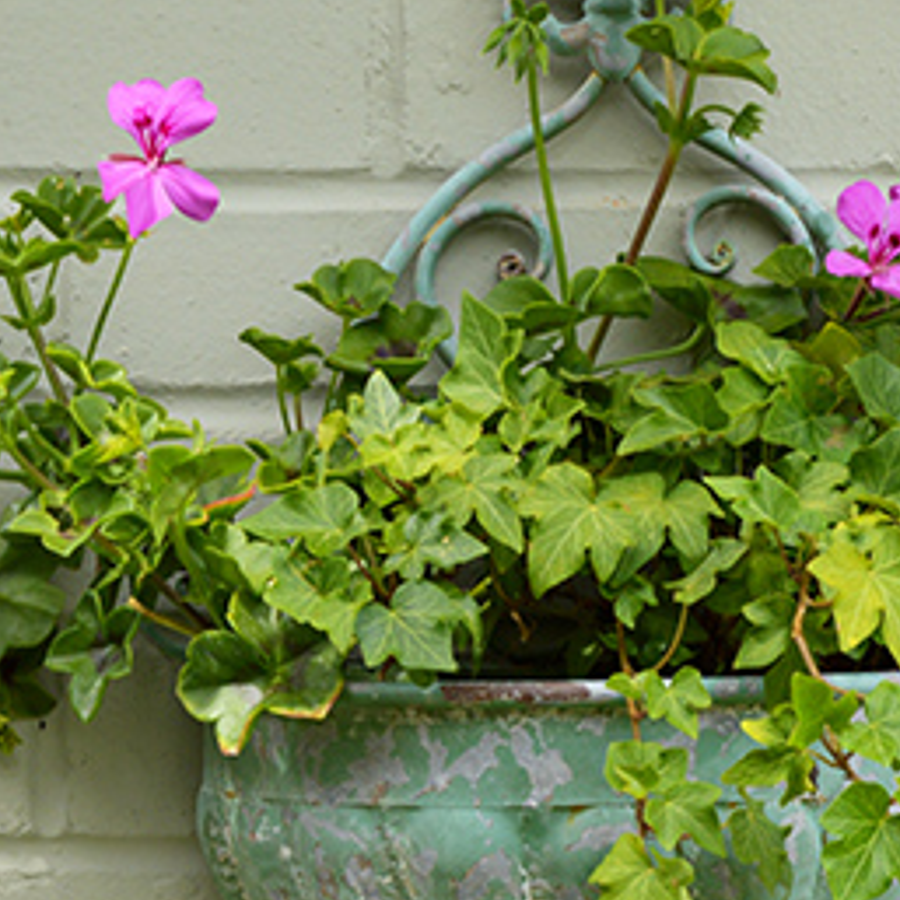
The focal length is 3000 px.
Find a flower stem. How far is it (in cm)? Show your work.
Location: (548, 190)
Edge pixels: (530, 75), (565, 295)
Apparent span = sqrt((565 - 530)^2 + (295 - 75)^2) = 223 px
True span: about 6.6 cm
Distance from the camera = focal length * true span / apparent span = 3000 * 6.6 / 223 = 88.8 cm
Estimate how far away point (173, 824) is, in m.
0.951
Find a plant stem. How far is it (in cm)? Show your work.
Location: (653, 197)
Edge pixels: (593, 362), (695, 75)
Apparent span = sqrt((695 - 593)^2 + (362 - 75)^2) = 305 px
True span: about 9.1 cm
Distance from the camera = focal length * true span / apparent span = 3000 * 9.1 / 305 = 89.5 cm
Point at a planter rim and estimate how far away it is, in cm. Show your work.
Location: (558, 691)
Edge pixels: (341, 698), (894, 677)
Apparent span = sqrt((894 - 341)^2 + (698 - 677)^2) = 553 px
True span: about 15.7 cm
Distance from the camera = focal length * true span / apparent span = 3000 * 15.7 / 553 = 85.2 cm
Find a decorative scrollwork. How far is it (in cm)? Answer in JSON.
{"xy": [600, 75], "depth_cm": 93.4}
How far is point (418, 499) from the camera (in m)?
0.838
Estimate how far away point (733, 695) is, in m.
0.849
